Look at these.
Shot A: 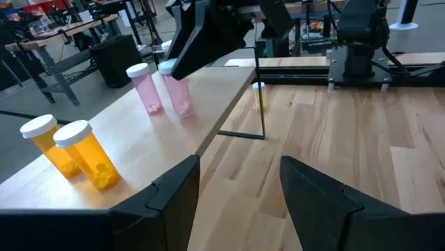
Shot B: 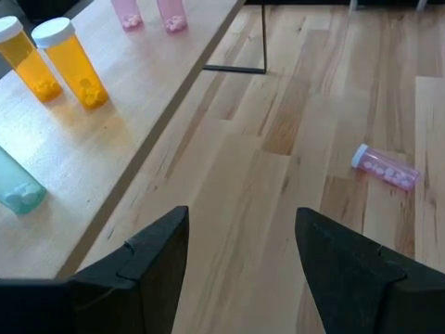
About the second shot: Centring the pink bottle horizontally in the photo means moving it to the left.
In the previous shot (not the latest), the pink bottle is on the left.
